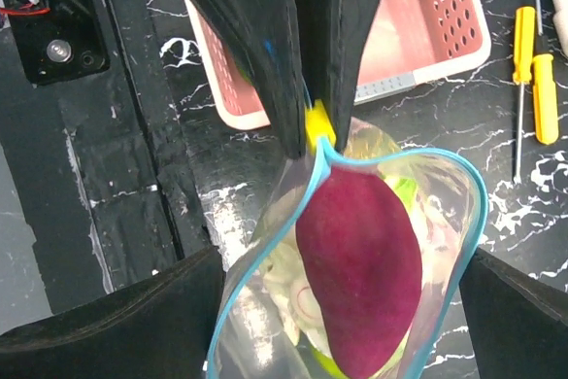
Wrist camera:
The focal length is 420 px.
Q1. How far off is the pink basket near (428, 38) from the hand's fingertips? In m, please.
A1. 0.297

